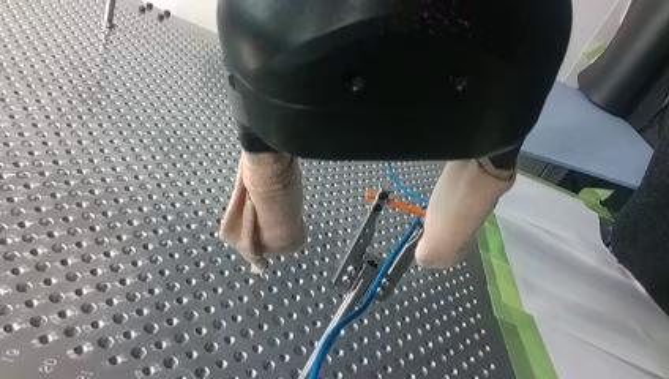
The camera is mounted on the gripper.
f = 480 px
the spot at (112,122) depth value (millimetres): 479
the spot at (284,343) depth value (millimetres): 343
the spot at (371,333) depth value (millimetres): 390
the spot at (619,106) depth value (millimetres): 1225
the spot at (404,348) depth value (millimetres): 388
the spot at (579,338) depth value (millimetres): 511
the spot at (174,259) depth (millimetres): 365
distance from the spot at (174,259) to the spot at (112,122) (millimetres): 196
